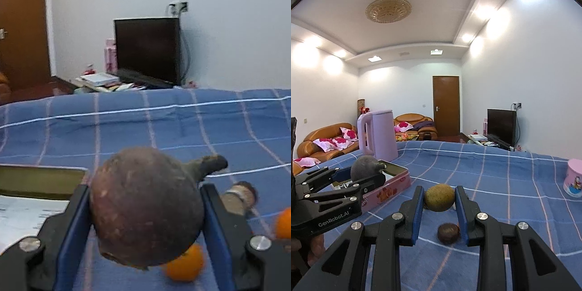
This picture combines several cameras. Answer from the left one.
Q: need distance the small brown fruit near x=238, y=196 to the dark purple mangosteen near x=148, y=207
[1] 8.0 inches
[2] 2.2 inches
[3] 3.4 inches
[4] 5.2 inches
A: 1
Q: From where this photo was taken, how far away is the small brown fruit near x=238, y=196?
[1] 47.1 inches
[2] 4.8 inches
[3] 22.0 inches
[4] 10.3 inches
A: 4
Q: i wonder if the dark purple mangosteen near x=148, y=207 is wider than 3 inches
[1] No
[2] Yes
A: 1
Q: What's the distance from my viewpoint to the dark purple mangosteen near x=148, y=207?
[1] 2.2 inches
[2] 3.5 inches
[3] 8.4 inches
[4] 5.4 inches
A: 2
